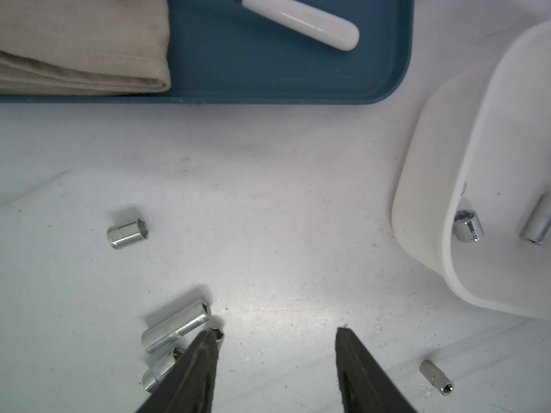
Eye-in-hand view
> How far is the dark-blue tray at <238, 59> from me, looking through this camera in inches?
~6.1 inches
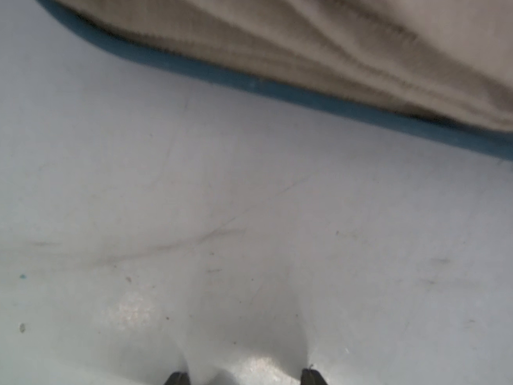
> How far is the cloth at <479, 61> from me, looking through this camera in inches?
~2.1 inches
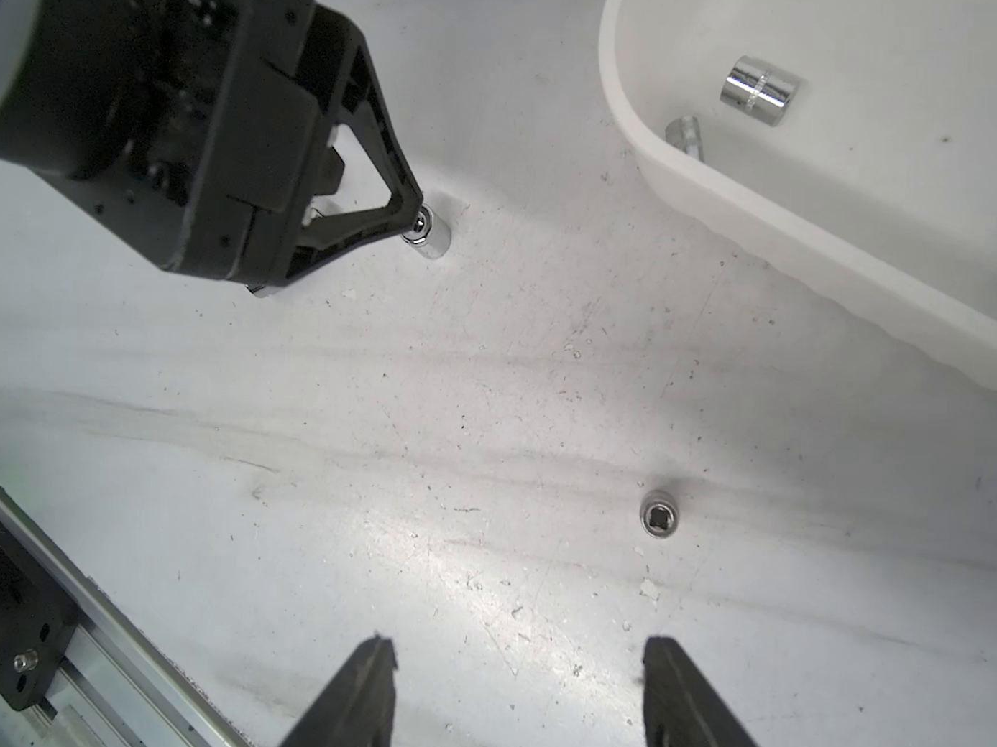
> How far is the white tub at <994, 79> from me, looking through this camera in inches?
~7.3 inches
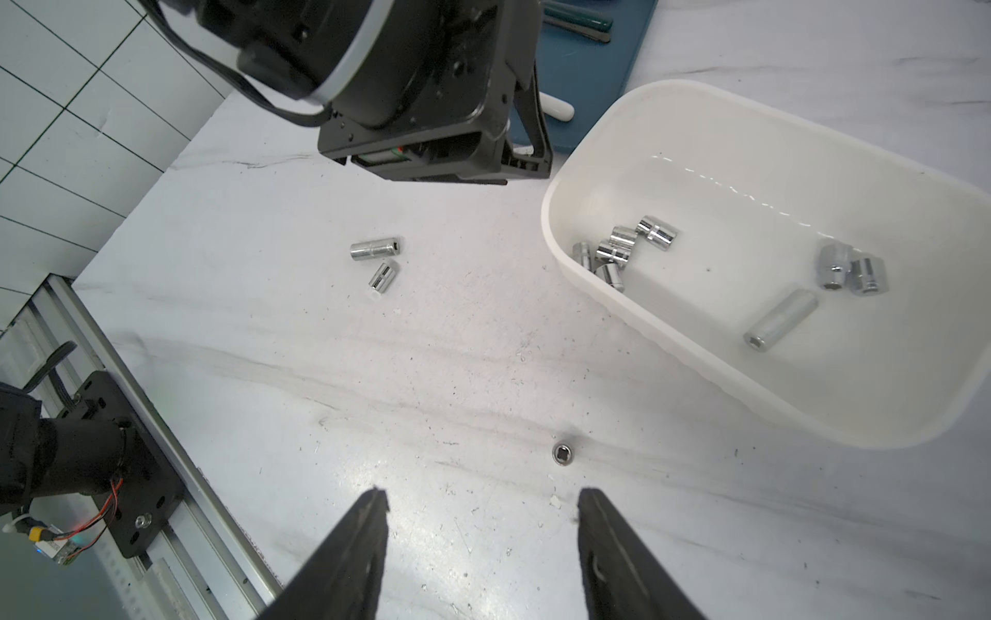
> How far is the small socket at <658, 233> from me, looking through this camera in inches?
~11.5 inches
